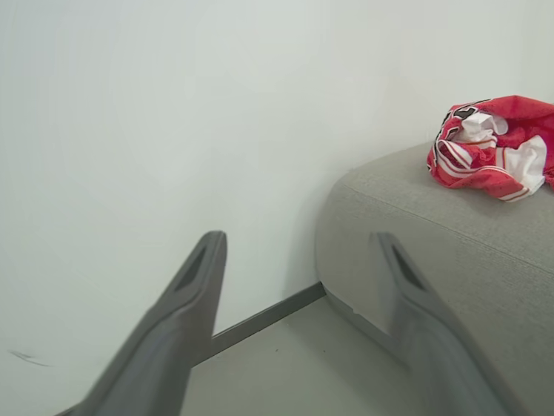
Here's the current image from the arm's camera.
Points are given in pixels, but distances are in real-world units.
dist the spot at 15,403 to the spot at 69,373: 7.4 centimeters.
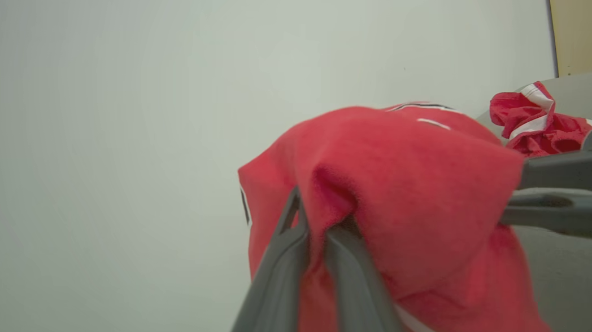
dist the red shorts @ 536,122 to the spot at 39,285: 84.8 centimeters.
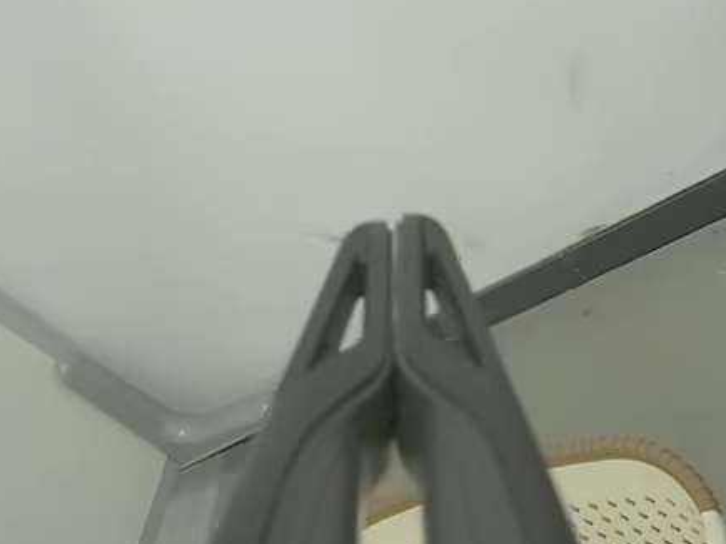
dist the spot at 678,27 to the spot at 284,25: 27.5 centimeters.
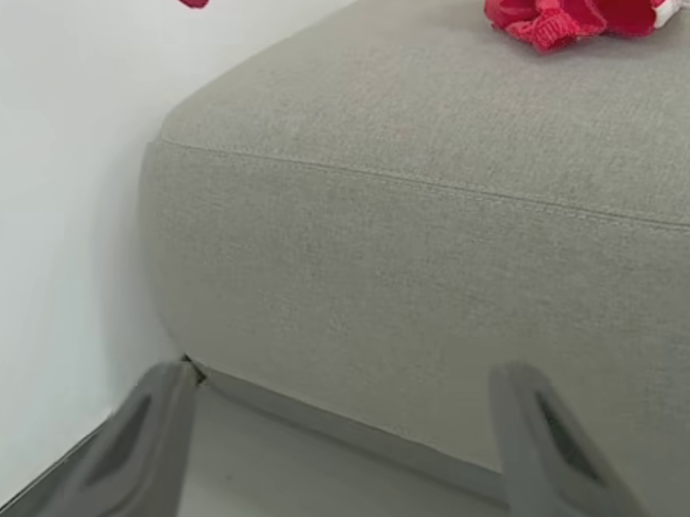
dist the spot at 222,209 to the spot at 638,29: 32.5 centimeters.
